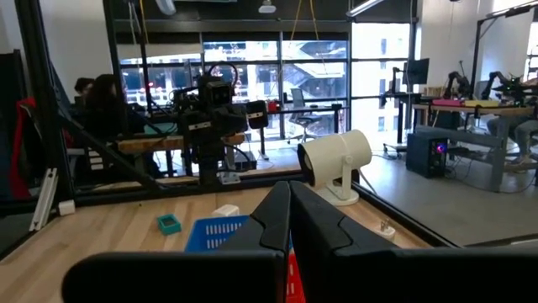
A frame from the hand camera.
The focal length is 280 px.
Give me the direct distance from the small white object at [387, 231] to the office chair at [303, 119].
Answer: about 391.1 centimeters
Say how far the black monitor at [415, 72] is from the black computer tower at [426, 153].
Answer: about 104.5 centimeters
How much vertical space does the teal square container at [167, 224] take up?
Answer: about 1.5 centimeters
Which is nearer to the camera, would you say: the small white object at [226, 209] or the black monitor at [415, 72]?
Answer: the small white object
